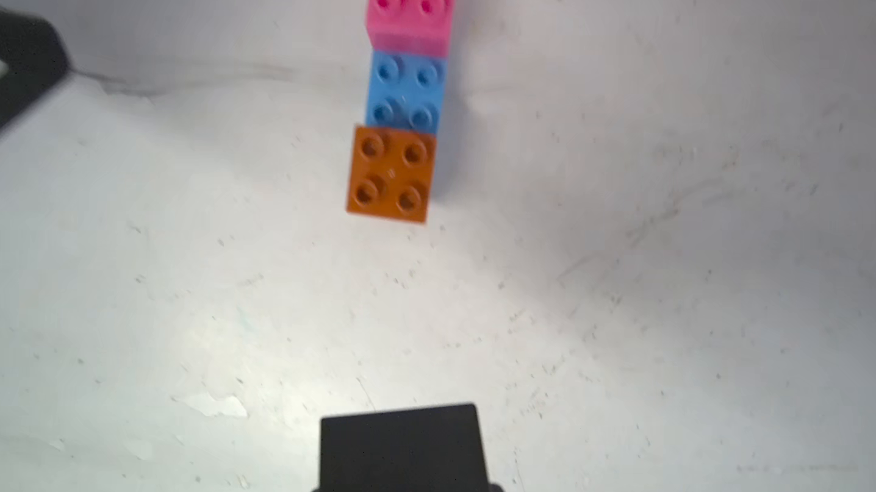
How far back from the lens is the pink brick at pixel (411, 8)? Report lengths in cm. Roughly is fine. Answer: The camera sees the pink brick at pixel (411, 8) at a depth of 15 cm.
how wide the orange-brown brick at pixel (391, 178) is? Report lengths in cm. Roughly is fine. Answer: Side to side, the width of the orange-brown brick at pixel (391, 178) is about 3 cm.
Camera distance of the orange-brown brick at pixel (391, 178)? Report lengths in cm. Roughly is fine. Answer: The distance from the camera to the orange-brown brick at pixel (391, 178) is 16 cm.
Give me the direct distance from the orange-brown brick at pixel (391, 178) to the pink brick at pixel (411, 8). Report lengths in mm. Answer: The estimated distance from the pink brick at pixel (411, 8) to the orange-brown brick at pixel (391, 178) is 57 mm.
